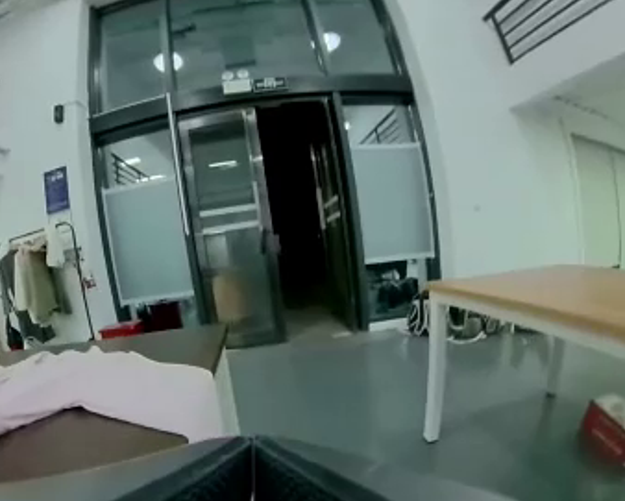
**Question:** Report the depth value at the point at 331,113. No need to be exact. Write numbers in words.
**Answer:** two hundred eighty-six centimetres

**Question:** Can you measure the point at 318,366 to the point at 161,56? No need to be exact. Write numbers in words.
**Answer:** three hundred sixty-four centimetres

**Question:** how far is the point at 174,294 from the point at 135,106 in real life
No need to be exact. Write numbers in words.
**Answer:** two hundred five centimetres

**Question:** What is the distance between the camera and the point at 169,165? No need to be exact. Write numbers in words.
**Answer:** two hundred sixty-two centimetres

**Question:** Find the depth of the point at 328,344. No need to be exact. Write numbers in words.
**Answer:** two hundred sixty-one centimetres

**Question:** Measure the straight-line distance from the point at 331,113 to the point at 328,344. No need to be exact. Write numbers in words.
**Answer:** two hundred thirty-two centimetres

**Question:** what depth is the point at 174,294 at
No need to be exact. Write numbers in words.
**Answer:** two hundred fifty-nine centimetres

